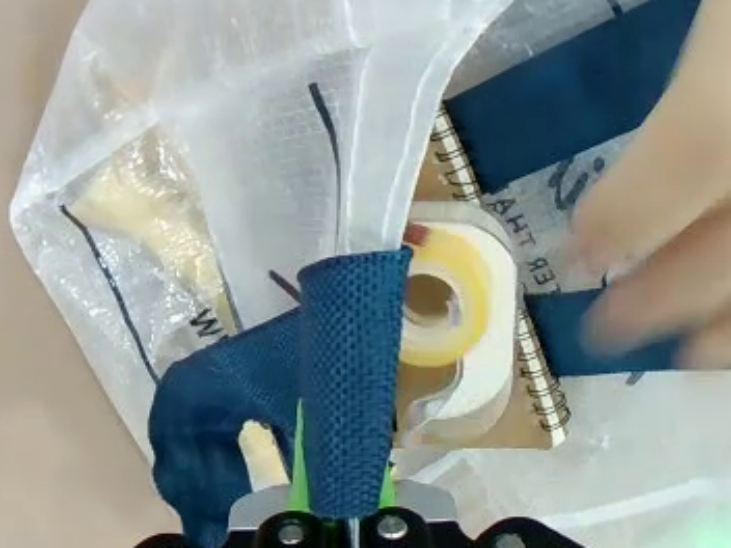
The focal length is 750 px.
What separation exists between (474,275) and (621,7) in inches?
4.02

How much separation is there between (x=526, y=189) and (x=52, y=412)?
226 millimetres

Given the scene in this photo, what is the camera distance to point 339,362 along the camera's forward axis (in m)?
0.116

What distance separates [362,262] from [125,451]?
0.260 m

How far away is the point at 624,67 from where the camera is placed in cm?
22.3

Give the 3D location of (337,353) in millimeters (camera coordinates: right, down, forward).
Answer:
(-4, 12, 116)

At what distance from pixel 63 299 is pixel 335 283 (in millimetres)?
236

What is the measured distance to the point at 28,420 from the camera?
1.025 feet

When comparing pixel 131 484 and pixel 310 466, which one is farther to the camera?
pixel 131 484

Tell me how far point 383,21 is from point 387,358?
0.054 m

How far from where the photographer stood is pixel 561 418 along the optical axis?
28.9 cm

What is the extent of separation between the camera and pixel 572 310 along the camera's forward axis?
27.0 centimetres

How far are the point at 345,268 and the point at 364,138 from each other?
21 millimetres

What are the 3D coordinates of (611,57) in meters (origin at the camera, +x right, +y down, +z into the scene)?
(0.078, -0.069, 0.224)

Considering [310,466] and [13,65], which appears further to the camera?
[13,65]

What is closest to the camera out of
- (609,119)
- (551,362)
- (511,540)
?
(511,540)

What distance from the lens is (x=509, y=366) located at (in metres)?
0.269

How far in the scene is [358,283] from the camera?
0.378ft

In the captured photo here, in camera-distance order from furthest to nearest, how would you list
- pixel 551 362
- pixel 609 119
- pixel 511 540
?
pixel 551 362 > pixel 609 119 > pixel 511 540

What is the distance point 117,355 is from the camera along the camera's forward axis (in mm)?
317

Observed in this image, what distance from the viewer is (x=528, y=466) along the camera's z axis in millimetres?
304

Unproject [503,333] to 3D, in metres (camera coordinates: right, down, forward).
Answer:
(0.049, 0.021, 0.264)
